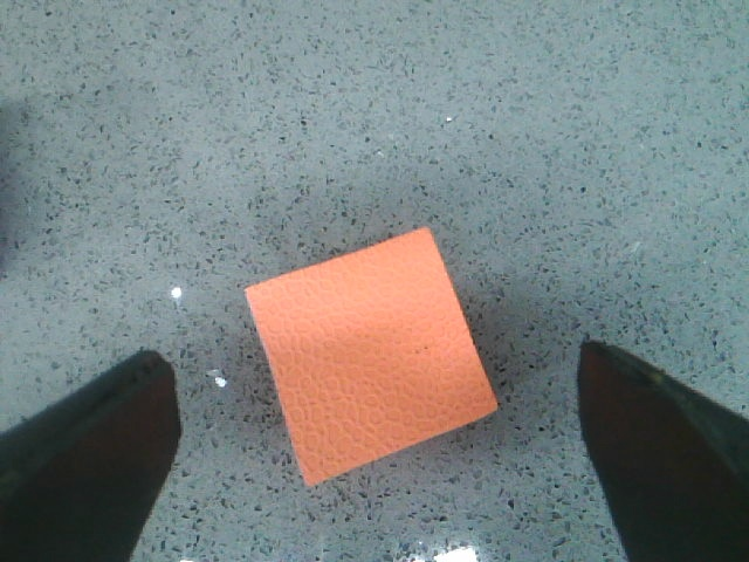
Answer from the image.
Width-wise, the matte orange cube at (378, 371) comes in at 5.8 centimeters.
